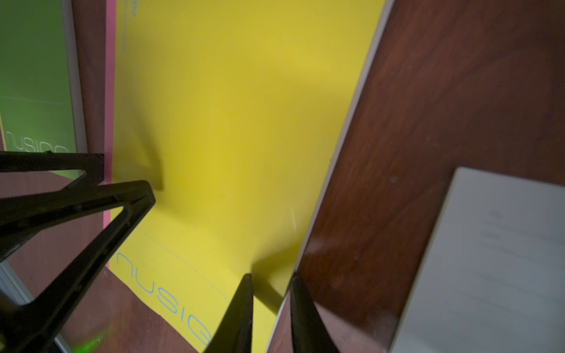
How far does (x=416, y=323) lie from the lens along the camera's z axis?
77mm

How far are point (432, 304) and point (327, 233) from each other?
0.144 feet

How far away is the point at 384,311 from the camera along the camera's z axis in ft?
0.267

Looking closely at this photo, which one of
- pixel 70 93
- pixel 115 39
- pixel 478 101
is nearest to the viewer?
pixel 478 101

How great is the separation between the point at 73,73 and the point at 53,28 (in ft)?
0.103

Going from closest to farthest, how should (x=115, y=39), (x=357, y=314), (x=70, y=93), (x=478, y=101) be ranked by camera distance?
(x=478, y=101) < (x=357, y=314) < (x=115, y=39) < (x=70, y=93)

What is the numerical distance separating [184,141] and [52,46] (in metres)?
0.139

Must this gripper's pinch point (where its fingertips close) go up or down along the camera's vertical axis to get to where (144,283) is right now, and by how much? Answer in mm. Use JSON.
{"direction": "down", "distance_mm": 26}

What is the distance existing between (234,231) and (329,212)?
0.049 metres

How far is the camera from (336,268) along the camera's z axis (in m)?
0.087

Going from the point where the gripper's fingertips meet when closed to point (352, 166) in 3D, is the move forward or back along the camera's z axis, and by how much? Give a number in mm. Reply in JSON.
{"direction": "back", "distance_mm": 17}

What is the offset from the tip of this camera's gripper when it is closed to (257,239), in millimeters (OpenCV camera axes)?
(-10, -21, 3)

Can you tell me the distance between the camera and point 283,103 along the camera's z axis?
80mm

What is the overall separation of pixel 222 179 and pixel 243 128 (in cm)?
2.7

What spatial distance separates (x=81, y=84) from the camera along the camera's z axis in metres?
0.143

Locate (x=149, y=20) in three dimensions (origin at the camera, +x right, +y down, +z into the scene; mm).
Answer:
(-65, -74, 101)

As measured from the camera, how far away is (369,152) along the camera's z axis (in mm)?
75

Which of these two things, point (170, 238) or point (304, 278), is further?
point (170, 238)

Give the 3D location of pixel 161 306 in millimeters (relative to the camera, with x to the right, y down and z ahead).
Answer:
(-84, 90, 145)

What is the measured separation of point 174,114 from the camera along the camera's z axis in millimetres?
104

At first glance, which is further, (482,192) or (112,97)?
(112,97)

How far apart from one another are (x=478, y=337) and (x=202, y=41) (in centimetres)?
15.4

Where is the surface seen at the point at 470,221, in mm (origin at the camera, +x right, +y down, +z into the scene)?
(64, 14, 65)

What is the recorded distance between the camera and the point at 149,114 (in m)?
0.112

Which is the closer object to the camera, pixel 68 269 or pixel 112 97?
pixel 68 269

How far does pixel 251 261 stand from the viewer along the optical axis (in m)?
0.101

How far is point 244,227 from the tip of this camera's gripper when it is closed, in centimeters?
3.1
